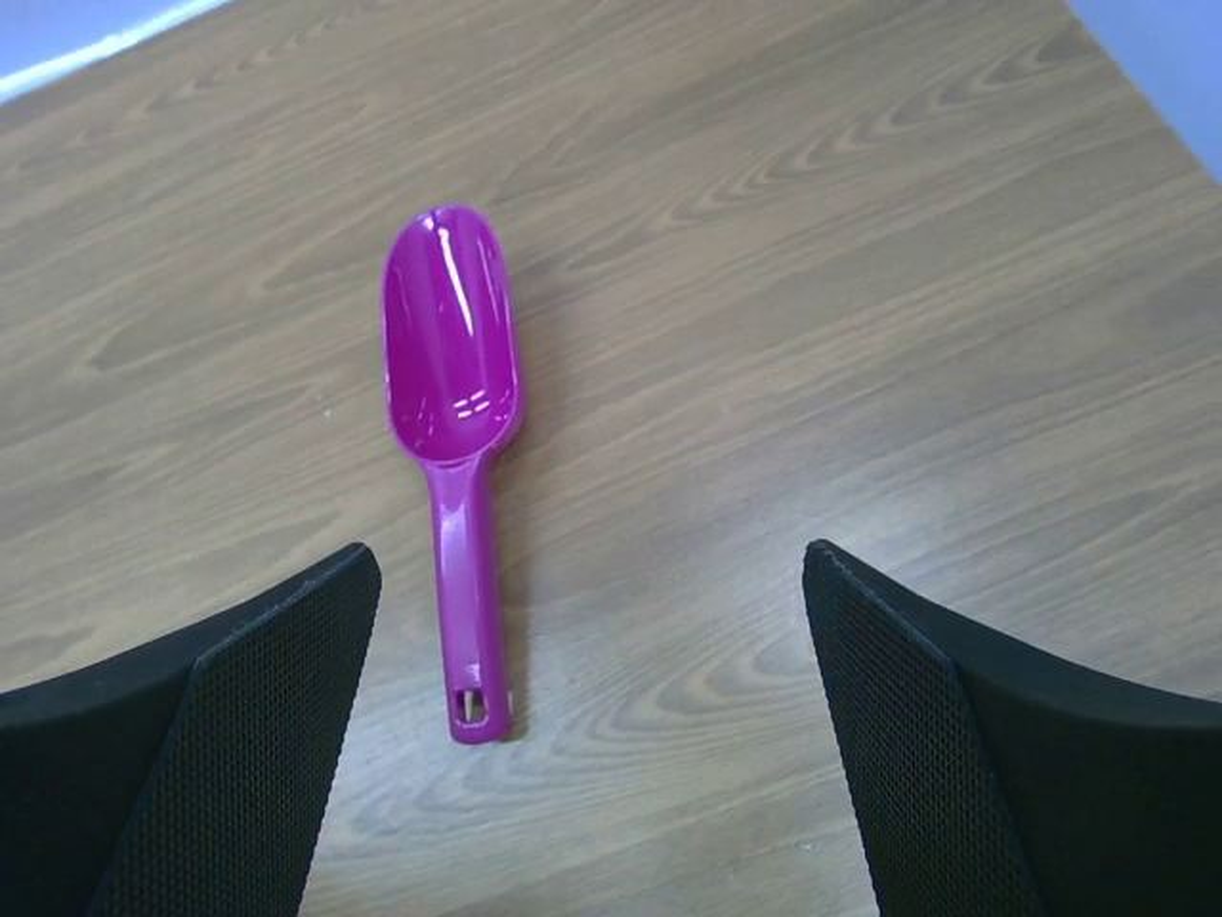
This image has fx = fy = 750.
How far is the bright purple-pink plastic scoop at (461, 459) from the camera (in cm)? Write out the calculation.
Actual size ≈ 22.5 cm
Opposite edges: (431, 209), (496, 739)
Apparent size = √((496 - 431)² + (739 - 209)²) = 534 px
Depth = focal length · actual size / apparent size = 750 · 22.5 / 534 = 31.6 cm
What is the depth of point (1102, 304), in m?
0.323
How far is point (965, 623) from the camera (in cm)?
10.3
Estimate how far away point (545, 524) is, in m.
0.336
